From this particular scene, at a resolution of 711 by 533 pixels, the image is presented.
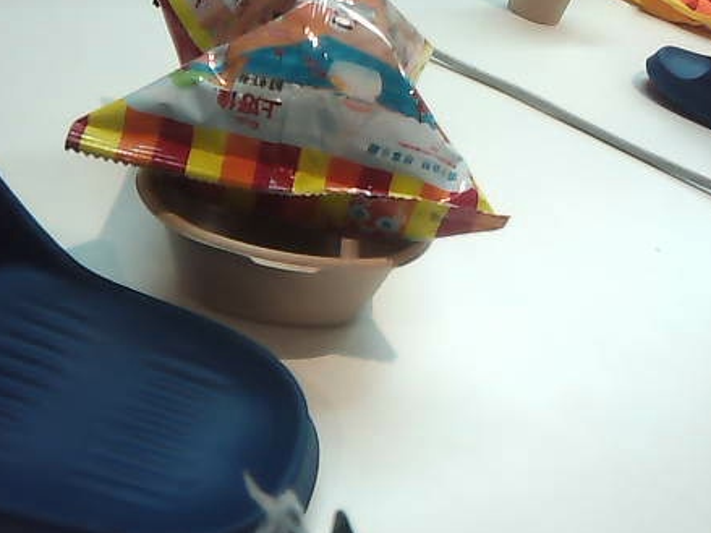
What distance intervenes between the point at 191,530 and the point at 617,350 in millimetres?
215

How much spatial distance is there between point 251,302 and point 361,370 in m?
0.050

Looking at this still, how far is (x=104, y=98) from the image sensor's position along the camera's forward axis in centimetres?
40.0

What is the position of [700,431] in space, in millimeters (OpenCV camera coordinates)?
(144, 69, 304)

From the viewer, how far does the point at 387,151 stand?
0.250 meters

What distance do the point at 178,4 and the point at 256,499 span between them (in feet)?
0.746

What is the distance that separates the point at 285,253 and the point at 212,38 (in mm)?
113

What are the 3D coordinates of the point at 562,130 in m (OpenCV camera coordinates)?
(0.145, -0.095, 0.508)

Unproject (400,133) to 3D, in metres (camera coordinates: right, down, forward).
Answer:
(0.016, -0.046, 0.250)

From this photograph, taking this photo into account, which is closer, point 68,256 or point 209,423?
point 209,423

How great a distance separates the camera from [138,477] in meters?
0.206

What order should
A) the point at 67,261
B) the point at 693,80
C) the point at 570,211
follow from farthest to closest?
the point at 693,80, the point at 570,211, the point at 67,261

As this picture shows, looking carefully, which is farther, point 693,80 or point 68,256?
point 693,80

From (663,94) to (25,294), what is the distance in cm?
53.6

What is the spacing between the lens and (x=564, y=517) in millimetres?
256

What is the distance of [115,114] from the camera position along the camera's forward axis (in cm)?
24.4

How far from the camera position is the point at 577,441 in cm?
28.5

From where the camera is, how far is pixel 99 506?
0.195m

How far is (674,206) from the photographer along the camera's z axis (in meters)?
0.457

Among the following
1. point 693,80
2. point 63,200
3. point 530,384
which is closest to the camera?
point 530,384

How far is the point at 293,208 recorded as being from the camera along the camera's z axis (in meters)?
0.268

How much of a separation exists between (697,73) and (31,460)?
560 millimetres

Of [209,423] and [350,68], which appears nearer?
[209,423]
